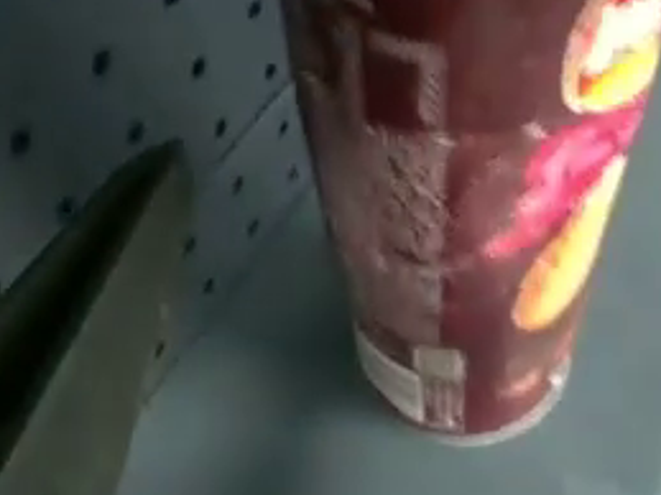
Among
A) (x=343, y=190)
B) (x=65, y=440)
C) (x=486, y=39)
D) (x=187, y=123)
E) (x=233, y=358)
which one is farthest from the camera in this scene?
(x=233, y=358)

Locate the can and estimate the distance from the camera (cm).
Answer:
[498,121], 12.9 cm

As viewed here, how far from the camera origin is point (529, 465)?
245 mm

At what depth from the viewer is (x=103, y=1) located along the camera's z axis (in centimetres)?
19.0

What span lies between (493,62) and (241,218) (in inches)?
6.57

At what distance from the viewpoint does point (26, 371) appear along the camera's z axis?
93 mm

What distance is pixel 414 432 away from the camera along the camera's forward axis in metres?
0.256

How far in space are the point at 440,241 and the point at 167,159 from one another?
0.058 m

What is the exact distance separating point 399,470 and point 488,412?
0.119 ft

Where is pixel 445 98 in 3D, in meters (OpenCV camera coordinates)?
(0.018, -0.022, 0.126)

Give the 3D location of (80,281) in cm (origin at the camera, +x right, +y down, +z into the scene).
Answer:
(-2.8, 0.4, 10.1)

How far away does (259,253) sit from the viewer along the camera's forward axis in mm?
297

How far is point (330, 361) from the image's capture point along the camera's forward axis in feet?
0.893

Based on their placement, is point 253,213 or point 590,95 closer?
point 590,95

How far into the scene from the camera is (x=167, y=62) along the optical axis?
215 millimetres

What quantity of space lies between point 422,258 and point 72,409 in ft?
0.288

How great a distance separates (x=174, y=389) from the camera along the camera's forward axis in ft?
0.898

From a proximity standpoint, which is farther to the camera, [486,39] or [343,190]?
[343,190]
